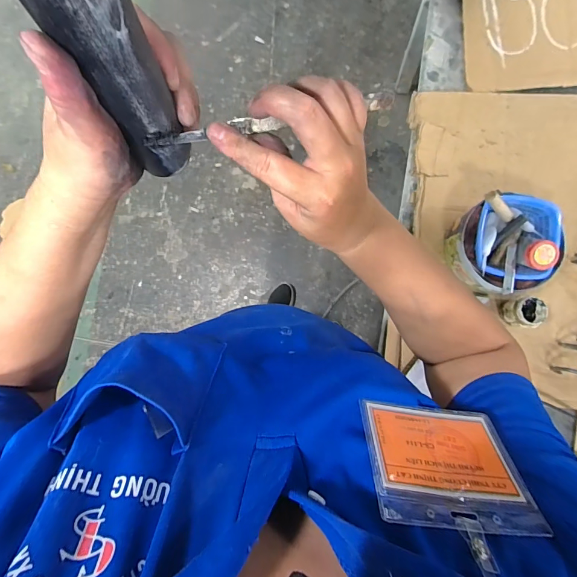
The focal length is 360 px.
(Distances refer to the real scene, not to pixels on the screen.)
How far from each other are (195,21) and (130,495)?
6.047 feet

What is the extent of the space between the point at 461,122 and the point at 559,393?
0.59 meters

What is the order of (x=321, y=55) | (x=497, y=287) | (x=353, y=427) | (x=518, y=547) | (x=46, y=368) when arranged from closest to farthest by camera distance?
(x=518, y=547) → (x=353, y=427) → (x=46, y=368) → (x=497, y=287) → (x=321, y=55)

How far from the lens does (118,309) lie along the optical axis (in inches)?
60.42

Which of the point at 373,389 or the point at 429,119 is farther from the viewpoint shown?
the point at 429,119

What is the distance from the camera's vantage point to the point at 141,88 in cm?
18.2

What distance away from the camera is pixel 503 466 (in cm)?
24.1

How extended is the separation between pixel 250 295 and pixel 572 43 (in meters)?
1.16

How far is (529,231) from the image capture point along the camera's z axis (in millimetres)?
703

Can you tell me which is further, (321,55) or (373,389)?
(321,55)

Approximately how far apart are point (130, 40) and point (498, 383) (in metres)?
0.35

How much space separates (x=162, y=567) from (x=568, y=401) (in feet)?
2.75

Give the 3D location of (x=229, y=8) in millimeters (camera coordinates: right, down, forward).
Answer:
(-248, -1166, 1515)

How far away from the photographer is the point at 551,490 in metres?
0.24

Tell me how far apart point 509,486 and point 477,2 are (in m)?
0.97

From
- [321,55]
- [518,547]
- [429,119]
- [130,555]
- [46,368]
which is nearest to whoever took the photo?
[130,555]

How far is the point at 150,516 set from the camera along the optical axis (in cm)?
19.8

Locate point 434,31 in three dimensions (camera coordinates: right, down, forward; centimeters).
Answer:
(32.6, -57.2, 81.0)

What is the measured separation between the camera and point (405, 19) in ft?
4.69

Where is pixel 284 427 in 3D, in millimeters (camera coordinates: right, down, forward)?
(-3, 96, 251)

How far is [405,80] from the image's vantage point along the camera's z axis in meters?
1.34

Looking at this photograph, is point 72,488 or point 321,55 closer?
point 72,488

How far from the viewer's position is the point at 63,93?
0.527 ft
